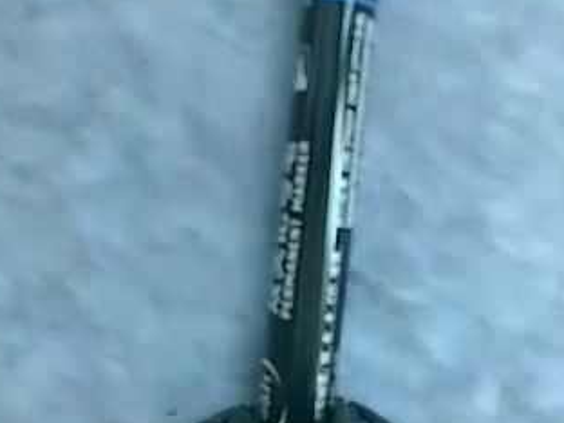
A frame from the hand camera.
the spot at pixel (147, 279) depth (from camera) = 4.8 in.
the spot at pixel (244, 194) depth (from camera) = 4.7 in.
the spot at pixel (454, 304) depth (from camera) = 4.5 in.
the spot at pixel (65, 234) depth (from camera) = 4.8 in.
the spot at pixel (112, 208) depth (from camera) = 4.8 in.
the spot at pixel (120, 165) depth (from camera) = 4.8 in.
